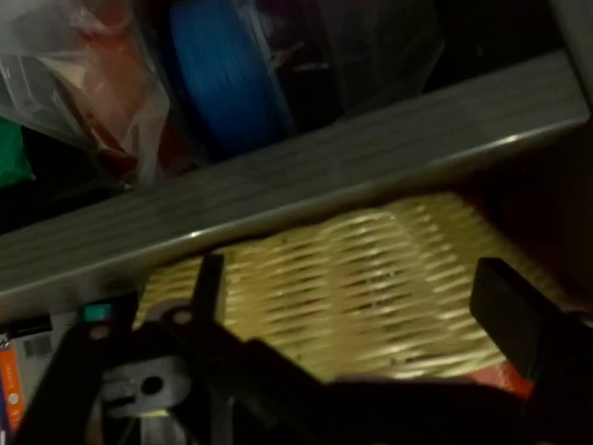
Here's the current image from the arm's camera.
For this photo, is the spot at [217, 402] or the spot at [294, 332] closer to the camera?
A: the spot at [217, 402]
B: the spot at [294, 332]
A
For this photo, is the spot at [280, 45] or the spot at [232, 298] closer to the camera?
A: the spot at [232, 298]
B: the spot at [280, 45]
A
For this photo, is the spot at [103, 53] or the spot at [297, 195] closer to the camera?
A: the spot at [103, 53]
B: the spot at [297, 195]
B
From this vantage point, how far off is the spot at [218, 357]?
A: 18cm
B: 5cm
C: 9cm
C
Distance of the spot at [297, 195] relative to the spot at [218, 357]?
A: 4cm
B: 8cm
B
